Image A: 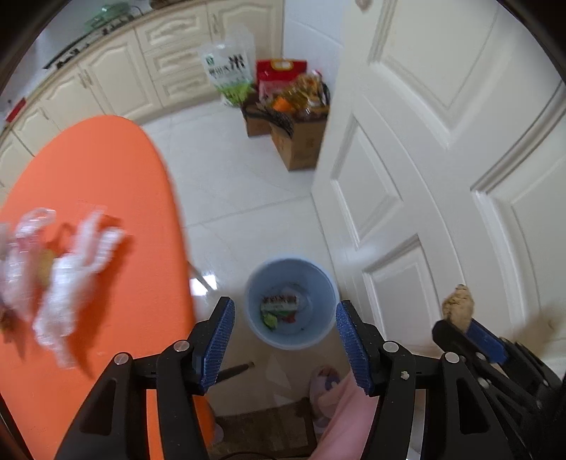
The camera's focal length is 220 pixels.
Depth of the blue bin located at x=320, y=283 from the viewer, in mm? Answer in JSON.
{"result_mm": 623}
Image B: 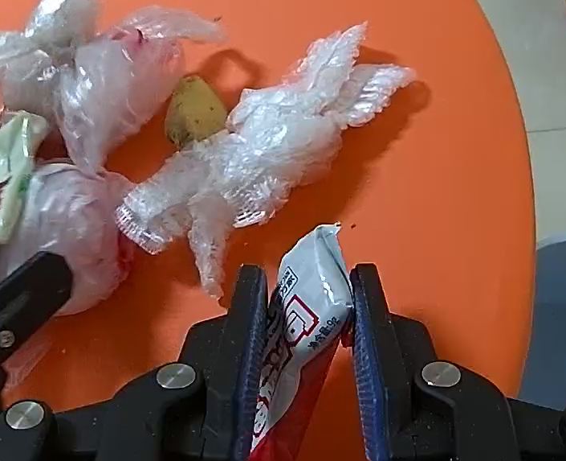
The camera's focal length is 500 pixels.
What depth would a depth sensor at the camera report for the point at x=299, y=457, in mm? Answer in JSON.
{"result_mm": 135}
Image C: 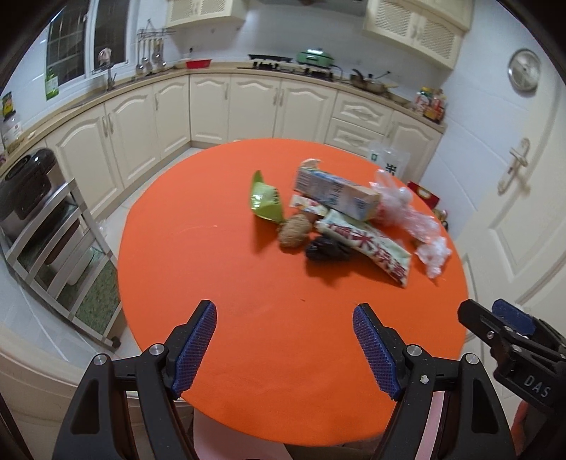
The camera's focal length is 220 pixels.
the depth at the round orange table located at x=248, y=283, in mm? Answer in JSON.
{"result_mm": 267}
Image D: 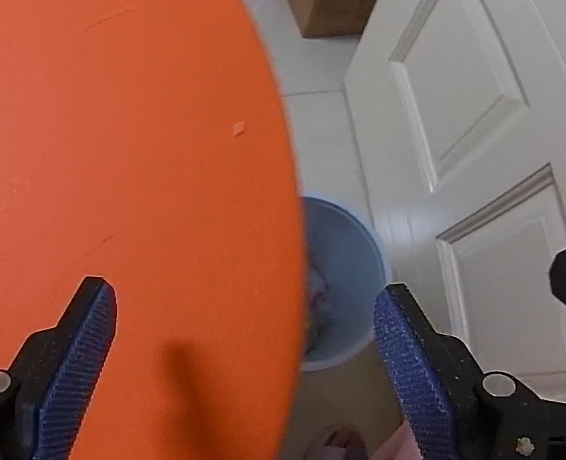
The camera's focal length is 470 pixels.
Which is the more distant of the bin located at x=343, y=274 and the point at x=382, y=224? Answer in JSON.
{"result": "point at x=382, y=224"}
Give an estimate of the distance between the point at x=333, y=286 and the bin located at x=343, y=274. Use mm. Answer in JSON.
{"result_mm": 55}
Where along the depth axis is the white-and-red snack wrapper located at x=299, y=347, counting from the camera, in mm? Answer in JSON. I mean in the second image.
{"result_mm": 110}
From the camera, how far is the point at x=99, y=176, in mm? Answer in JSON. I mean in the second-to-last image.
{"result_mm": 1046}
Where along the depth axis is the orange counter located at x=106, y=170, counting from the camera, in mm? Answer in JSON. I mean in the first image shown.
{"result_mm": 138}
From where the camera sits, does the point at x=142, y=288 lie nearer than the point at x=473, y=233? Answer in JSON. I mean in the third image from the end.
{"result": false}
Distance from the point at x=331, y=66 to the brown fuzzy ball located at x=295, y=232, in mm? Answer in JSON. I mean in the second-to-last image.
{"result_mm": 1694}
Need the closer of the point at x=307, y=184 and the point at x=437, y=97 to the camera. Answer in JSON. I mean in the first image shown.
{"result": "point at x=437, y=97"}
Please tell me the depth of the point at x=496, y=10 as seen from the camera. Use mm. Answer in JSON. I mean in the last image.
{"result_mm": 464}
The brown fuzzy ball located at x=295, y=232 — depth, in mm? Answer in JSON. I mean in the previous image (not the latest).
{"result_mm": 303}
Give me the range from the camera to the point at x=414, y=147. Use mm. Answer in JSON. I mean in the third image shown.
{"result_mm": 1315}
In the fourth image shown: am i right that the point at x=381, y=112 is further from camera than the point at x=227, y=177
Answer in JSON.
{"result": true}
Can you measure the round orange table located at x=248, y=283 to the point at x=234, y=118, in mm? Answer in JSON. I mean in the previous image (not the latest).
{"result_mm": 1763}
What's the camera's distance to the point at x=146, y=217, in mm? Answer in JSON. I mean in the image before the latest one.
{"result_mm": 318}
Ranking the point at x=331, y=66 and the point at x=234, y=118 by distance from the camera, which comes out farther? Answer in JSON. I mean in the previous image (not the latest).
{"result": "point at x=234, y=118"}
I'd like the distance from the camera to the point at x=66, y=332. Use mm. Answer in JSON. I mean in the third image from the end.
{"result_mm": 186}
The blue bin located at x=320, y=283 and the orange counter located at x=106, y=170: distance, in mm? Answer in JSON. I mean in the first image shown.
{"result_mm": 572}
